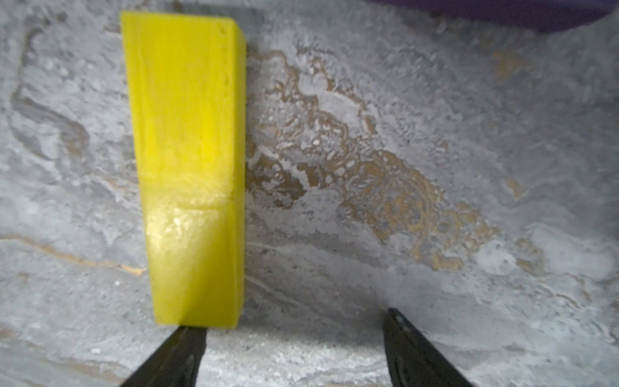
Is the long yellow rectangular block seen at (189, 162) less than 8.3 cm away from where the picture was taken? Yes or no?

yes

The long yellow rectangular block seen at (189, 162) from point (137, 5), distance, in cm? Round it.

approx. 5 cm

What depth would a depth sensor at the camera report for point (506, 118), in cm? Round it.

approx. 8 cm

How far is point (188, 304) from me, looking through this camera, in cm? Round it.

approx. 8 cm

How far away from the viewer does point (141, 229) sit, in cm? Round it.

approx. 8 cm

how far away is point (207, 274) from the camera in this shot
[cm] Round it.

approx. 7 cm

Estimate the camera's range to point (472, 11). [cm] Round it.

approx. 7 cm

